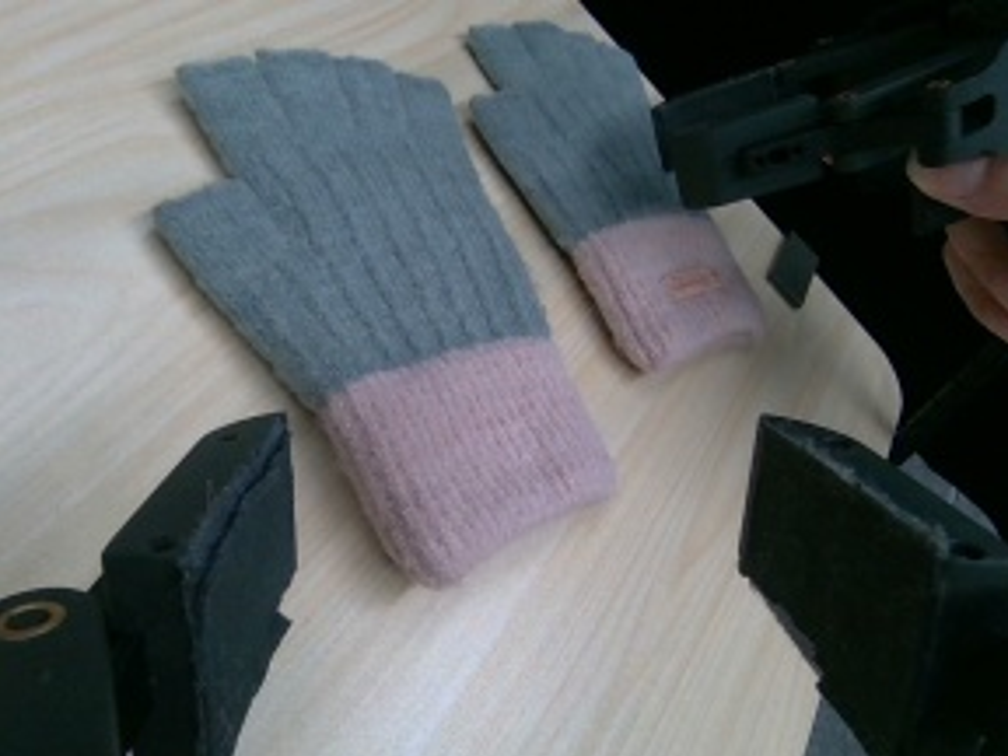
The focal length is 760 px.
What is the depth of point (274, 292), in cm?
18.8
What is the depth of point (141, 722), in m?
0.07
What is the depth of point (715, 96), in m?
0.25
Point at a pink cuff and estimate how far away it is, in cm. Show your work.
Location: (659, 267)
Opposite edges: (635, 221), (701, 352)
Apparent span = √((701 − 635)² + (352 − 221)²) = 147 px
True span ≈ 5.2 cm
Distance from the camera = focal length × true span / apparent span = 760 × 5.2 / 147 = 26.9 cm
